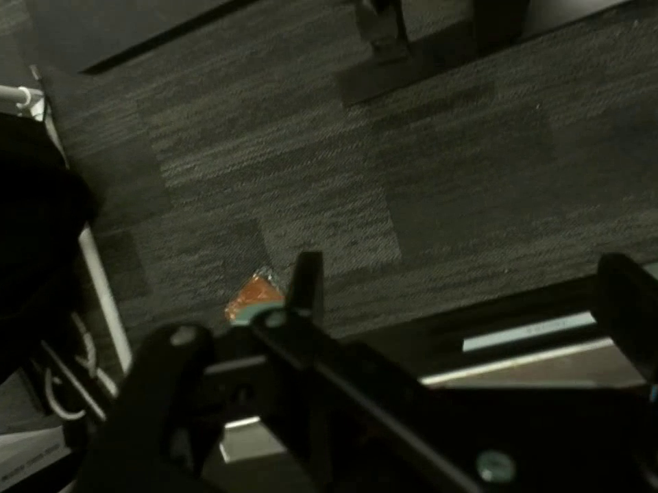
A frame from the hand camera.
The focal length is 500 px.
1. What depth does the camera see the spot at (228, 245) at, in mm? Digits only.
1265
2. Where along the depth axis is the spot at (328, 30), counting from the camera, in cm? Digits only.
110.4
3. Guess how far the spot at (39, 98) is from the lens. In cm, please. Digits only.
133.2
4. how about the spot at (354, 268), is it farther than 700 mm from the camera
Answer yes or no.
Yes.
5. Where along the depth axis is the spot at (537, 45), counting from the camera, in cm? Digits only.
98.1
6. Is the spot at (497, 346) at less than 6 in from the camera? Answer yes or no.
No.
